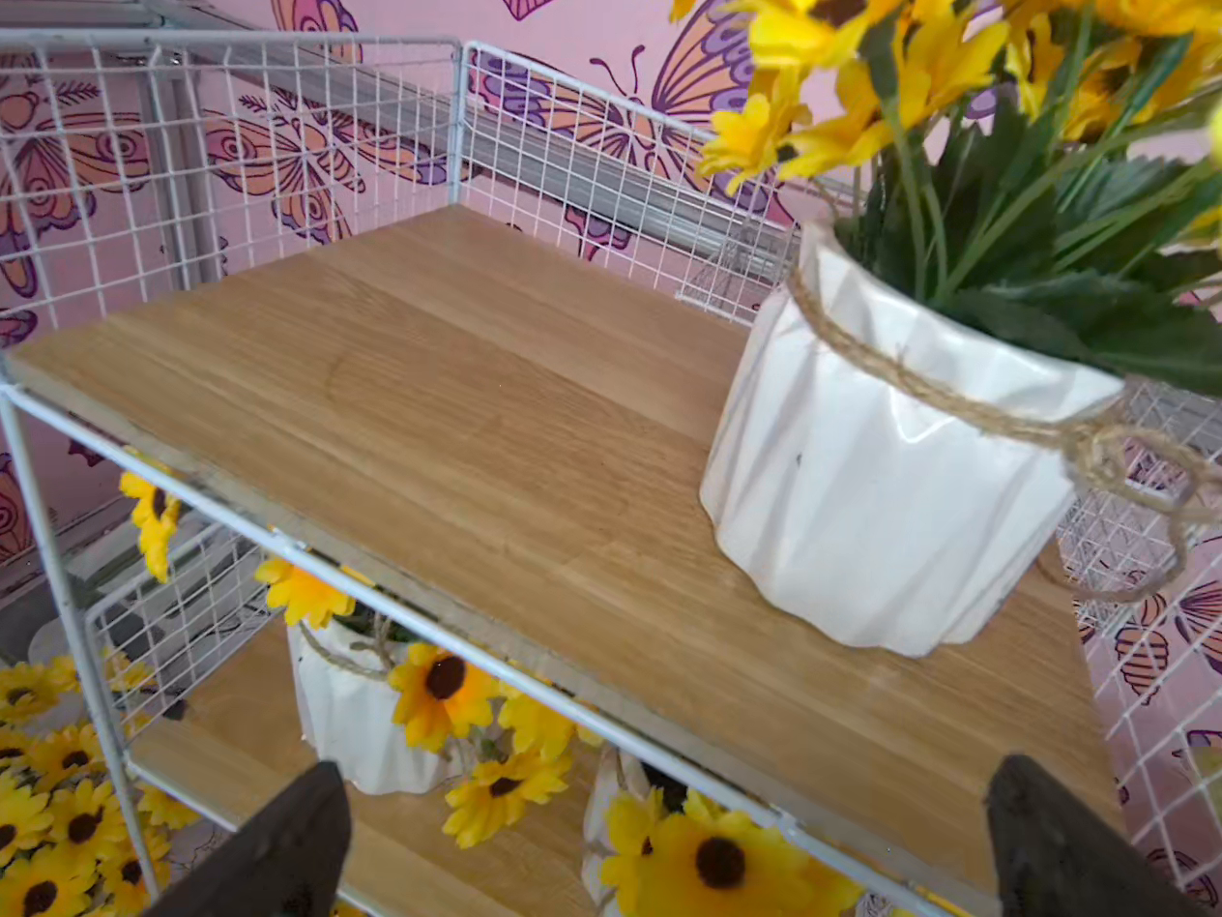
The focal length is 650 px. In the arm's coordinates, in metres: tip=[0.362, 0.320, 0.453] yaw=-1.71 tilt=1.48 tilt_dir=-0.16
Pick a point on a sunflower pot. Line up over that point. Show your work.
Sunflower pot: at (887, 519)
Spot straight below the gripper: (638, 898)
Gap right in the image ≈ 0.045 m
Gap up in the image ≈ 0.059 m
Image right, in the arm's axes = (cos(yaw), sin(yaw)) = (cos(-1.71), sin(-1.71)) = (-0.139, -0.990)
Image up, in the arm's axes = (-sin(yaw), cos(yaw)) = (0.990, -0.139)
Move = gap right * image right + gap up * image up = 0.045 * (-0.139, -0.990) + 0.059 * (0.990, -0.139) = (0.052, -0.053) m
New position = tip + move = (0.362, 0.320) + (0.052, -0.053) = (0.414, 0.267) m
Length of the move = sqrt(0.052^2 + (-0.053)^2) = 0.074 m
Already lined up (within 0.02 m)? 0.074 >= 0.02, so no
